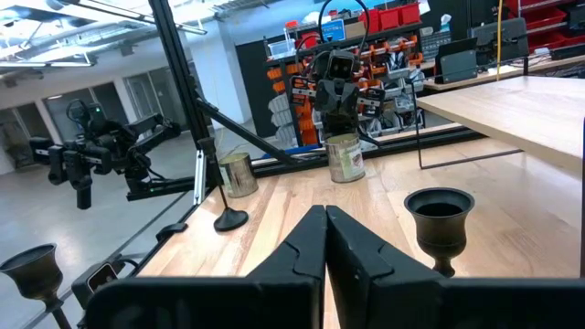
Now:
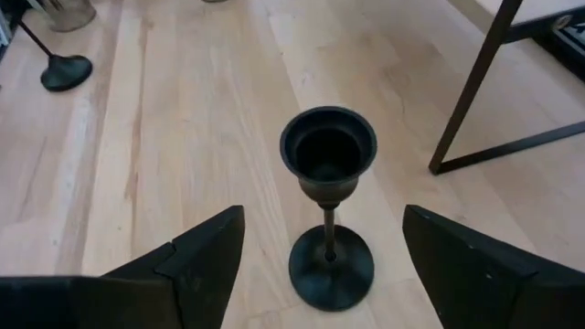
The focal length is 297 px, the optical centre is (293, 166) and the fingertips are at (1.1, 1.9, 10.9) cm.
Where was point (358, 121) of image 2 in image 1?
[462, 194]
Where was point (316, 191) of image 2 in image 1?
[430, 229]
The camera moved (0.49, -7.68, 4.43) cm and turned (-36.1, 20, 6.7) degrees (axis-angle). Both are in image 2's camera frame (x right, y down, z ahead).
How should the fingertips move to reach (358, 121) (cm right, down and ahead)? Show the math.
Match in image 1: (462, 194)
Lens distortion: small
Without the rotation = (462, 194) rotated by (36.1, -20, -6.7) degrees = (348, -18)
Parallax in y = -18 − 121 = -139 px
Pixels from centre = -18 − 166 = -184 px
Depth = (focal length × move down − pixels from centre × move ahead) ÷ parallax = (297 × (-7.68) − (-184) × 4.43) ÷ (-139) = (-2280.96 − (-815.12)) ÷ (-139) = -1465.84 ÷ (-139) = 10.5 cm
Right of the camera = (x − centre x) × depth ÷ focal length = (358 − 293) × 10.5 ÷ 297 = 2.3 cm
Down from the camera = (y − centre y) × depth ÷ focal length = (121 − 166) × 10.5 ÷ 297 = -1.6 cm
From the fingertips = (right, down, depth) − fingertips = (2.3, -1.6, 10.5) − (1.1, 1.9, 10.9) = (1.2, -3.5, -0.4) cm
Between the fingers? no
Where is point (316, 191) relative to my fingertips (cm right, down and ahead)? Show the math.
Match in image 1: (430, 229)
Lens distortion: small
Without the rotation = (430, 229) rotated by (36.1, -20, -6.7) degrees = (316, 24)
Parallax in y = 24 − 191 = -167 px
Pixels from centre = 24 − 166 = -142 px
Depth = (focal length × move down − pixels from centre × move ahead) ÷ parallax = (297 × (-7.68) − (-142) × 4.43) ÷ (-167) = (-2280.96 − (-629.06)) ÷ (-167) = -1651.9 ÷ (-167) = 9.9 cm
Right of the camera = (x − centre x) × depth ÷ focal length = (316 − 293) × 9.9 ÷ 297 = 0.8 cm
Down from the camera = (y − centre y) × depth ÷ focal length = (191 − 166) × 9.9 ÷ 297 = 0.8 cm
From the fingertips = (right, down, depth) − fingertips = (0.8, 0.8, 9.9) − (1.1, 1.9, 10.9) = (-0.3, -1.1, -1.0) cm
Between the fingers? maybe
